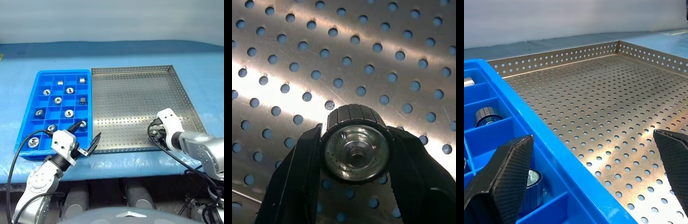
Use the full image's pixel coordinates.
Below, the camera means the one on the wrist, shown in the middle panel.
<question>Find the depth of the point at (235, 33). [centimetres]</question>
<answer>13.0cm from the camera.</answer>
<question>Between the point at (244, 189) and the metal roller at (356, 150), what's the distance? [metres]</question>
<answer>They're about 0.087m apart.</answer>
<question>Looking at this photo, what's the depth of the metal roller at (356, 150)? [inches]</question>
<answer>It's about 3.2in away.</answer>
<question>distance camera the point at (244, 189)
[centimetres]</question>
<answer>Its depth is about 11.8cm.</answer>
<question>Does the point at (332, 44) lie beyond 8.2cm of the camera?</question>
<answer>yes</answer>
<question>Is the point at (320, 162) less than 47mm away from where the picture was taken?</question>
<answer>no</answer>
